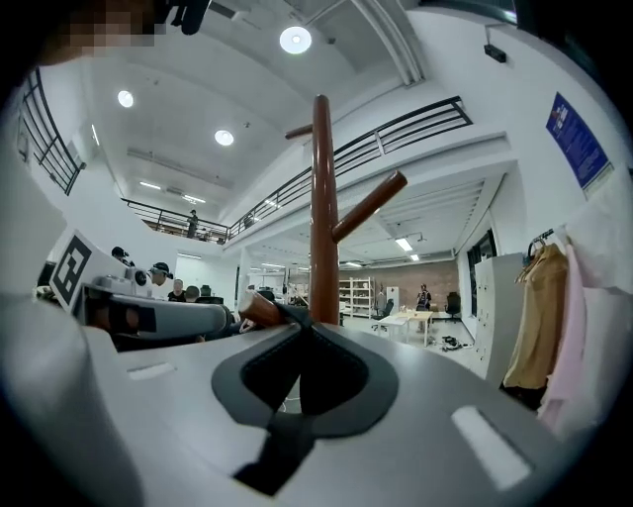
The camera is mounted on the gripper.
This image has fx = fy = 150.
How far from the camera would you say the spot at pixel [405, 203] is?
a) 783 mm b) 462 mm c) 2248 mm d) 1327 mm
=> c) 2248 mm
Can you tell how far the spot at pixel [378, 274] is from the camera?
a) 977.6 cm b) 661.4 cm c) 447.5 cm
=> b) 661.4 cm
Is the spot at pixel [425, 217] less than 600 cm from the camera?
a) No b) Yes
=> b) Yes
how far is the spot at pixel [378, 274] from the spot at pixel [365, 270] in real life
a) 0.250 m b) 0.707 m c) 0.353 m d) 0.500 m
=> b) 0.707 m
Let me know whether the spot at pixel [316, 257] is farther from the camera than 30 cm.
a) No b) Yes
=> a) No
